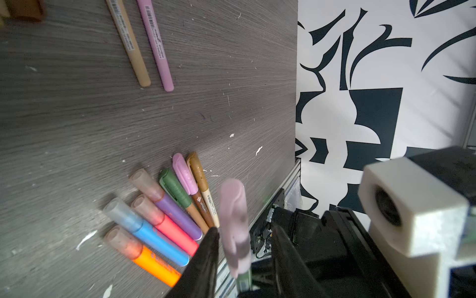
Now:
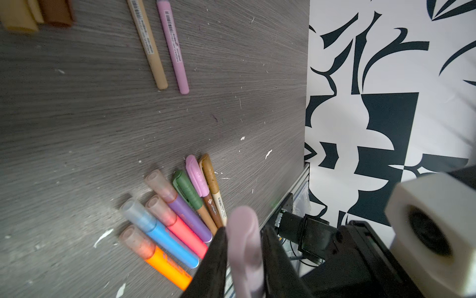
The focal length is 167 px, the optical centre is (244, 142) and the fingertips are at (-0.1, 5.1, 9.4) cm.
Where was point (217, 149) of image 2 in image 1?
[205, 147]
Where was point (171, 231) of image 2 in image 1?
[159, 230]
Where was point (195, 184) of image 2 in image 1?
[183, 182]
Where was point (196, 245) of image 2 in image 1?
[186, 244]
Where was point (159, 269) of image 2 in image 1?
[148, 269]
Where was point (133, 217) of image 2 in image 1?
[118, 218]
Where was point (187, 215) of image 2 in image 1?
[175, 213]
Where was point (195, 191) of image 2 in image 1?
[183, 189]
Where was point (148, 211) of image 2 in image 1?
[133, 211]
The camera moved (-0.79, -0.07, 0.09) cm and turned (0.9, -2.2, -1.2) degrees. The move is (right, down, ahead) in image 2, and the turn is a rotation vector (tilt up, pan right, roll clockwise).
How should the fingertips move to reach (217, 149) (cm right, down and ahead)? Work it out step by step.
Same point in image 1: (205, 147)
Lens distortion: small
With the camera's turn undone = (205, 147) rotated by (-0.9, 2.2, 1.2) degrees = (212, 149)
Parallax in x = 212 - 217 = -5 px, too small to triangulate
Estimated depth ~ 25.0 cm
Right of the camera = (x - centre x) * depth / focal length = (217 - 244) * 25.0 / 167 = -4.0 cm
Down from the camera = (y - centre y) * depth / focal length = (149 - 142) * 25.0 / 167 = 1.0 cm
Offset = (right, down, depth) - fingertips = (-4.0, 1.0, 25.0) - (-0.1, 5.1, 9.4) = (-3.9, -4.1, 15.6) cm
Between the fingers? no
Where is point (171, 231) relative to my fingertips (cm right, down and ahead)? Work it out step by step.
Same point in image 1: (159, 230)
Lens distortion: small
With the camera's turn undone = (159, 230) rotated by (-0.9, 2.2, 1.2) degrees = (164, 230)
Parallax in x = 164 - 171 = -7 px, too small to triangulate
Estimated depth ~ 19.3 cm
Right of the camera ~ -8.4 cm
Down from the camera ~ 9.7 cm
Offset = (right, down, depth) - fingertips = (-8.4, 9.7, 19.3) - (-0.1, 5.1, 9.4) = (-8.3, 4.6, 9.9) cm
Between the fingers? no
